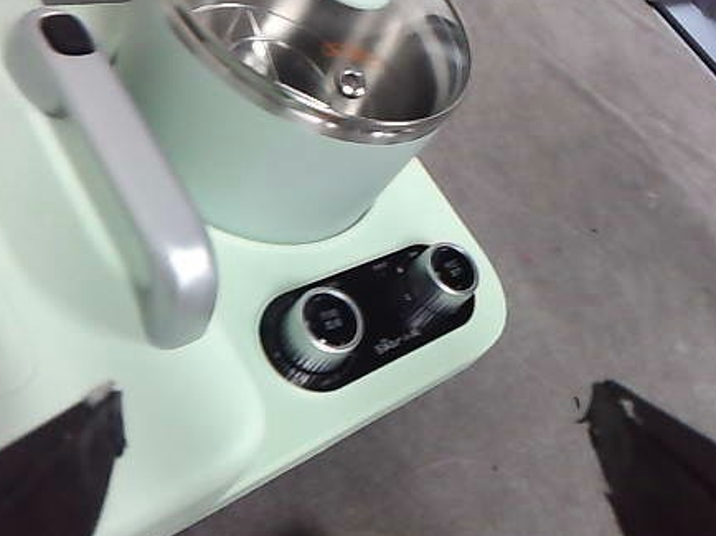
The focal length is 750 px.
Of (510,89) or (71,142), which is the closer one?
(71,142)

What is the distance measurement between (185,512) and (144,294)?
76mm

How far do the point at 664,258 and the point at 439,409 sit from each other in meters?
0.29

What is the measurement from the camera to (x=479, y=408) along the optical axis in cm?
44.2

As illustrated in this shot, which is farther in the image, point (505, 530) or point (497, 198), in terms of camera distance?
point (497, 198)

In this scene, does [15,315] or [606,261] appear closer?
[15,315]

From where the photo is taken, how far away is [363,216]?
0.40 metres

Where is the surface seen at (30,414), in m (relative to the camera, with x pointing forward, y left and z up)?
(0.241, 0.103, -0.046)

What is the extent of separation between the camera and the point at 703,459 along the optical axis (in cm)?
9.4

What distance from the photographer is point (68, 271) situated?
271 millimetres

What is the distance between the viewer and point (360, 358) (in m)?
0.35

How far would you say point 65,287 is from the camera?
26.7 cm

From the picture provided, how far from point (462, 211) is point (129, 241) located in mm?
308

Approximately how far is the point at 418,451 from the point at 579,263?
0.738 feet

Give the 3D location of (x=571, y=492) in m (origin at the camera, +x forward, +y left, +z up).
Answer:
(0.440, -0.123, -0.129)

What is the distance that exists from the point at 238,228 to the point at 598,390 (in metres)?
0.25

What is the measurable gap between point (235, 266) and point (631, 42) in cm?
62.7

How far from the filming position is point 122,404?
0.26 metres

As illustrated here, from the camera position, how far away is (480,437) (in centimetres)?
43.1

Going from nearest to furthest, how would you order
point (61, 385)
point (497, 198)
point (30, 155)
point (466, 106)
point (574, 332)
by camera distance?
point (61, 385), point (30, 155), point (574, 332), point (497, 198), point (466, 106)

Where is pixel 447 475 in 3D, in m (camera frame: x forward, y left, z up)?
(0.408, -0.048, -0.111)

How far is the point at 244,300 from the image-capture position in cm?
33.6

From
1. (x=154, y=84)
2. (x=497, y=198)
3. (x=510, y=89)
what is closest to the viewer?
(x=154, y=84)
